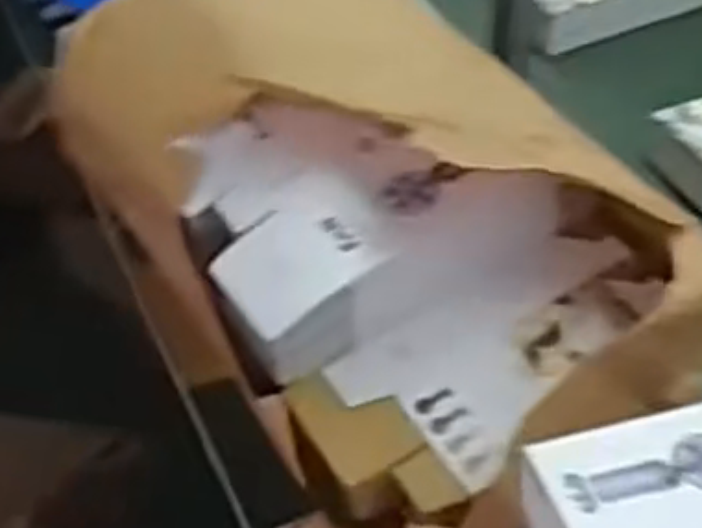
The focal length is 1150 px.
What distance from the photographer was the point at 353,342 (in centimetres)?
82.0

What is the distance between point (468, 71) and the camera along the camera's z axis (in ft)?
3.054

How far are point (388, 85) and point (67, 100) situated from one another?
0.966 feet

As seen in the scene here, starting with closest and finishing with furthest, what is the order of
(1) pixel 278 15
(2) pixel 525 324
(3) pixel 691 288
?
(3) pixel 691 288, (2) pixel 525 324, (1) pixel 278 15

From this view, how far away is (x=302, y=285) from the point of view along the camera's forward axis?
0.816 metres

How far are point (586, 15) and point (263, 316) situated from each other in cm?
54.5

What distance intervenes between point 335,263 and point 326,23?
24.6cm

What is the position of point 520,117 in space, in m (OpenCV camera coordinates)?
(0.133, -0.116, 0.912)

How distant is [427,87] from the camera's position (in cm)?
94.1

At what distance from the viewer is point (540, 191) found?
35.15 inches

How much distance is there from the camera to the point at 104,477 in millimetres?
1379

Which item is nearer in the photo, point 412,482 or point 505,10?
point 412,482

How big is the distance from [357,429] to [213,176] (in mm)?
224

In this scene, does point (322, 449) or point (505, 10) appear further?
point (505, 10)

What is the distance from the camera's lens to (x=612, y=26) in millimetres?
1180

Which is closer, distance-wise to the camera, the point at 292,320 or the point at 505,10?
the point at 292,320

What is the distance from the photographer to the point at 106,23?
3.296 ft

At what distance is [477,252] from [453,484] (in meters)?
0.173

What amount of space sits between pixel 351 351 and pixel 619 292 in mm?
203

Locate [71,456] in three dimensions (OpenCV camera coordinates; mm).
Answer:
(-373, 257, 1532)

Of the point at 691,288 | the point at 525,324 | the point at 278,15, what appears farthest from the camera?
the point at 278,15

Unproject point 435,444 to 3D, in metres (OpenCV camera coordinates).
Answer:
(0.058, 0.124, 0.799)

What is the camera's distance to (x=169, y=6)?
3.238 feet
